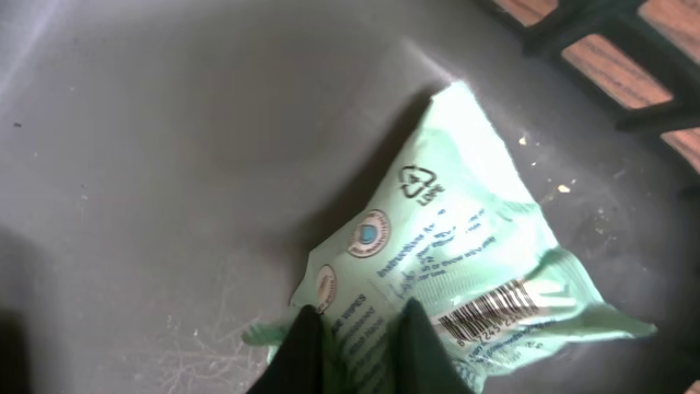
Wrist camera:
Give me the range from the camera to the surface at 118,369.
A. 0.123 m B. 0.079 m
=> A. 0.123 m
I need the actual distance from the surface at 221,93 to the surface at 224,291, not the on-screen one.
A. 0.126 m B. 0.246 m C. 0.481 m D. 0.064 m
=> D. 0.064 m
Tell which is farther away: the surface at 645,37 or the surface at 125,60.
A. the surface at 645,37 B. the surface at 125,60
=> B. the surface at 125,60
